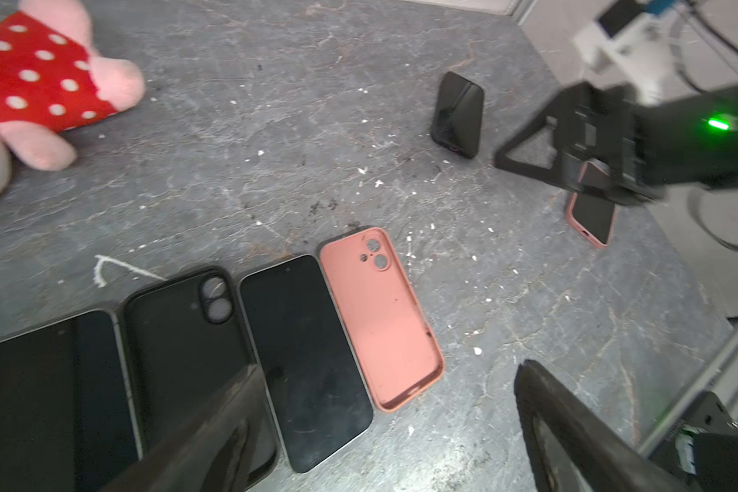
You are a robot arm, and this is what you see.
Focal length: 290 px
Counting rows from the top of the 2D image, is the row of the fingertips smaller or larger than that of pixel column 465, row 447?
The row number is smaller for the fingertips.

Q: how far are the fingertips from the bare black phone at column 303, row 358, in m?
About 0.176 m straight-line.

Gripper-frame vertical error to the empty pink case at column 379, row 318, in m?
The up/down move of the end effector in its own frame that lines it up with the empty pink case at column 379, row 318 is 0.118 m down.

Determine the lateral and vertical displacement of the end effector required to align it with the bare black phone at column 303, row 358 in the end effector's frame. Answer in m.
The sideways and vertical offset from the gripper's axis to the bare black phone at column 303, row 358 is 0.074 m to the left and 0.119 m down.

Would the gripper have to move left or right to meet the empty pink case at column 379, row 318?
From what I can see, left.

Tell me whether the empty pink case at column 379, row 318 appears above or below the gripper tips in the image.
The empty pink case at column 379, row 318 appears above the gripper tips in the image.

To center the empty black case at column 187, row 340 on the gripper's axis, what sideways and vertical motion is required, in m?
Move the gripper 0.156 m to the left and 0.090 m down.

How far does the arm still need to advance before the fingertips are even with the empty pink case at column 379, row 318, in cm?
Close to 14.8 cm.

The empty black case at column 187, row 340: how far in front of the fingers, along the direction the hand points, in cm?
9.8 cm in the pointing direction.

